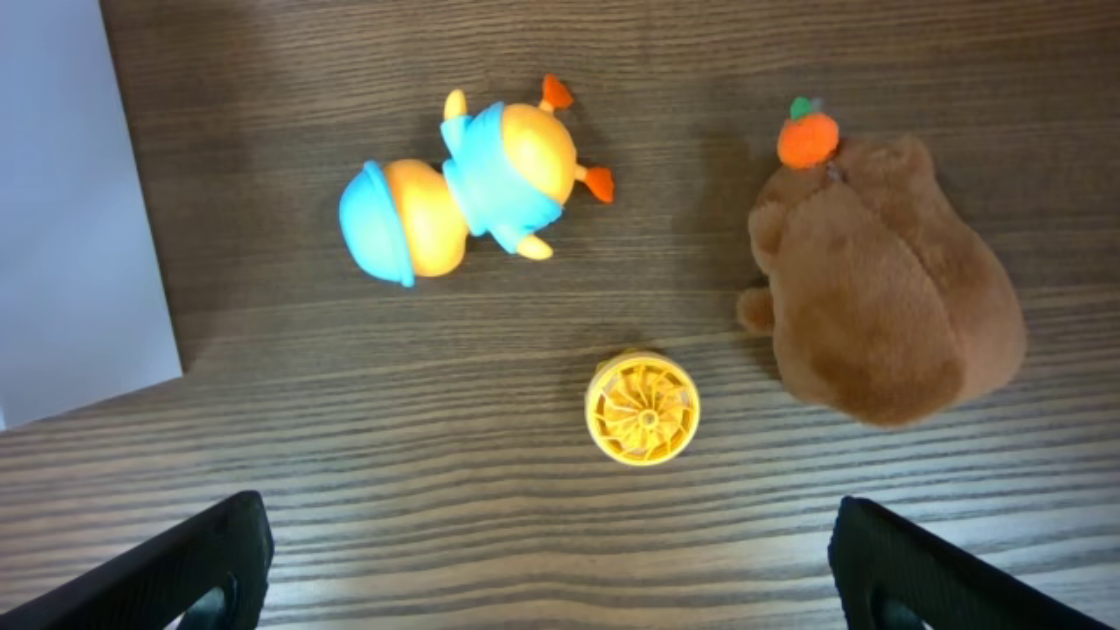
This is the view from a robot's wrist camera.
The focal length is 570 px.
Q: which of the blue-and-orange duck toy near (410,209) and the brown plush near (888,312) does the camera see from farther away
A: The farther one is the blue-and-orange duck toy.
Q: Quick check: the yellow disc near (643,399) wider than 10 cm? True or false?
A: false
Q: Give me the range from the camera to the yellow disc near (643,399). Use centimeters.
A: 25.1 cm or so.
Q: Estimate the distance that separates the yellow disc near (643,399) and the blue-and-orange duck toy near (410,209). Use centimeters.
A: Best guess: 12.8 cm.
